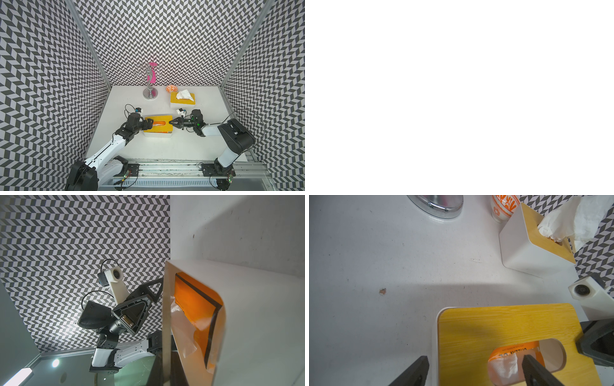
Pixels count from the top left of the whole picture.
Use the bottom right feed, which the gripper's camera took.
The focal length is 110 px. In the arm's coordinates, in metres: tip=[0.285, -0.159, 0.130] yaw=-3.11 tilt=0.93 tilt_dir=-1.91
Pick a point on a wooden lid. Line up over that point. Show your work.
Wooden lid: pixel (498, 327)
Going straight down, the gripper lands at: (463, 356)
Error right in the image ≈ 0.044 m
Error up in the image ≈ 0.028 m
Image right, in the arm's axes = (cos(yaw), sin(yaw)) = (cos(-3.11), sin(-3.11)) = (-1.000, -0.032)
Image up, in the arm's axes = (-sin(yaw), cos(yaw)) = (0.032, -1.000)
Move = error right * image right + error up * image up = 0.044 * (-1.000, -0.032) + 0.028 * (0.032, -1.000) = (-0.043, -0.029) m
Goal = tip + move = (0.285, -0.159) + (-0.043, -0.029) = (0.242, -0.188) m
Distance to move = sqrt((-0.043)^2 + (-0.029)^2) = 0.052 m
Already lined up (within 0.02 m)? 0.052 >= 0.02, so no
